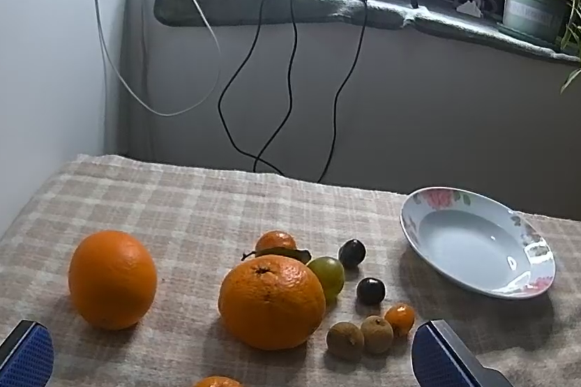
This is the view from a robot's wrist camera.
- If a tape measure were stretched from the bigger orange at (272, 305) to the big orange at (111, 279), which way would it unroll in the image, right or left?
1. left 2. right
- 1
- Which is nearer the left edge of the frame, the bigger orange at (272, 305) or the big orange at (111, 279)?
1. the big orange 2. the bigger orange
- 1
